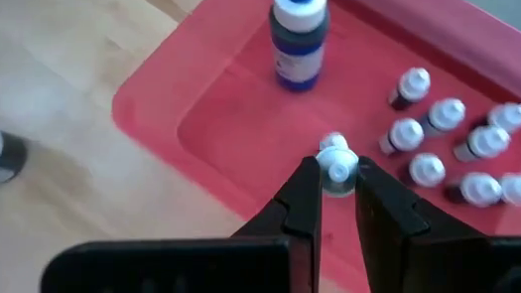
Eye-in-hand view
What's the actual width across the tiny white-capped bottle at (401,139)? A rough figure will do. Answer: Approximately 20 mm.
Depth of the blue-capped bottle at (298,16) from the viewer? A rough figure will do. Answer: Approximately 161 mm.
